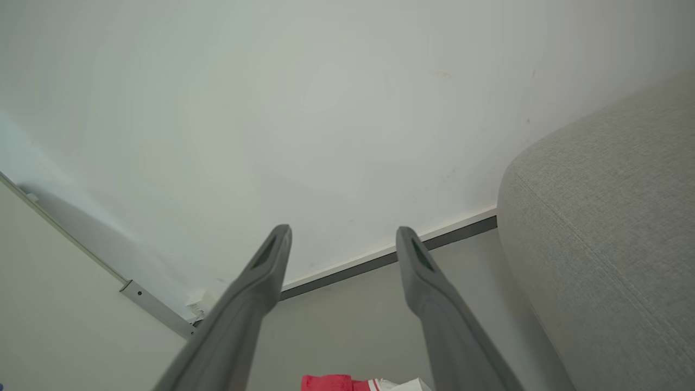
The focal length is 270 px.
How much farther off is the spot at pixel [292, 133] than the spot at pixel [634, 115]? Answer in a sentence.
The distance from the camera to the spot at pixel [292, 133] minus the distance to the spot at pixel [634, 115] comes out to 13.8 inches.
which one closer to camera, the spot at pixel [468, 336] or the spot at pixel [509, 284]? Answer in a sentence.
Weighing the spot at pixel [468, 336] against the spot at pixel [509, 284] for camera distance, the nearer is the spot at pixel [468, 336].
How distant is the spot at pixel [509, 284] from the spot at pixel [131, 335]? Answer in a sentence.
In the real scene, the spot at pixel [131, 335] and the spot at pixel [509, 284] are separated by 40.3 inches, point to point.
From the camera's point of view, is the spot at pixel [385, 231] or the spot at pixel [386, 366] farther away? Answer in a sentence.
Of the two, the spot at pixel [386, 366] and the spot at pixel [385, 231], the farther is the spot at pixel [385, 231].
